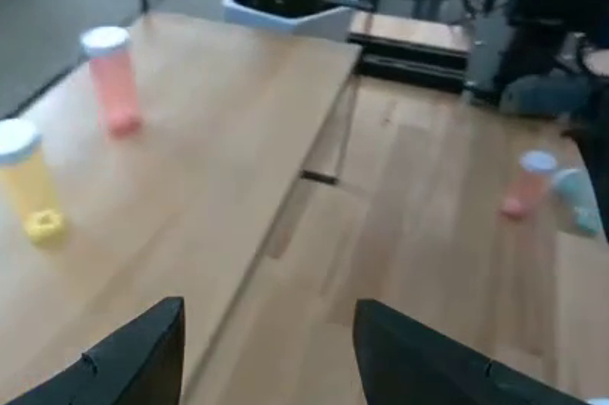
Suppose the right side of the image were blacked out. Would the yellow bottle at (x=9, y=140) be hidden? Answer: no
From the camera's view, to sweep the yellow bottle at (x=9, y=140) away from the gripper, do you sweep to the left? Answer: yes
Scanning this image left to right, as in English, would you reach the pink bottle at (x=104, y=40) after or before the centre? Answer: before
